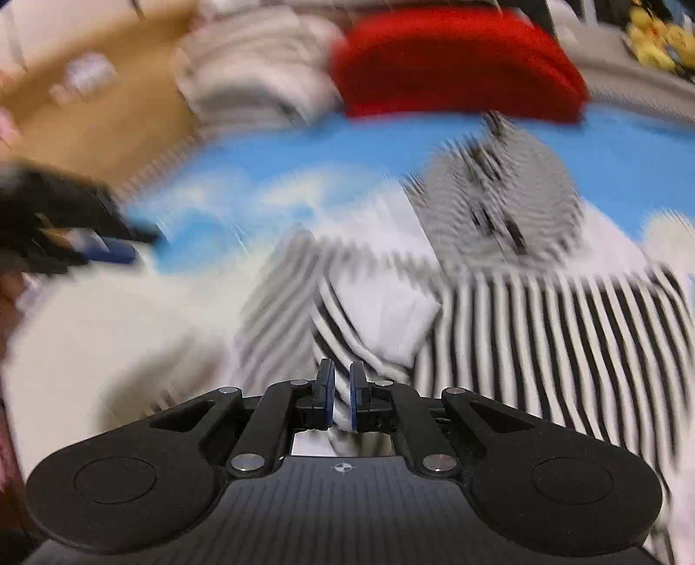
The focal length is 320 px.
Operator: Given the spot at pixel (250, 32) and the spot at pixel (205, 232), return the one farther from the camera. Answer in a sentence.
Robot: The spot at pixel (250, 32) is further away.
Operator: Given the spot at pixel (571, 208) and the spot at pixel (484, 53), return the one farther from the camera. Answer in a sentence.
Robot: The spot at pixel (484, 53) is further away.
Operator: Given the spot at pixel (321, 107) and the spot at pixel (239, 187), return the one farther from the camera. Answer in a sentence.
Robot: The spot at pixel (321, 107) is further away.
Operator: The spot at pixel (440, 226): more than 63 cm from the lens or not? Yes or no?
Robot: No.
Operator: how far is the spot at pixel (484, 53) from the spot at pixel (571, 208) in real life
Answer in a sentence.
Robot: They're about 40.5 cm apart.
